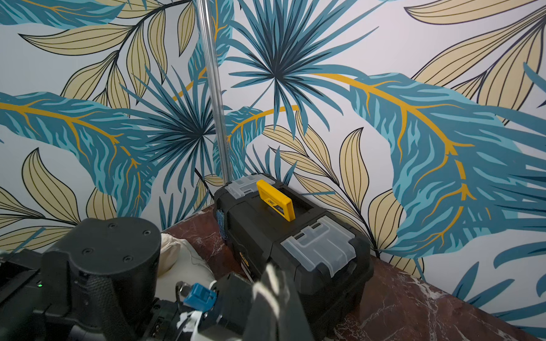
### What's the camera depth reading for the spot at pixel (215, 61), in centimeters?
80.1

### Estimate the distance that separates the spot at pixel (475, 265) and the spot at pixel (295, 253). [centimeters]
41.7

### How far away does the spot at pixel (475, 265) sit from the point where this was shot, in centimeters?
46.4

### Calculate the distance from the spot at pixel (167, 303) to the spot at pixel (487, 180). [centimeters]
57.0

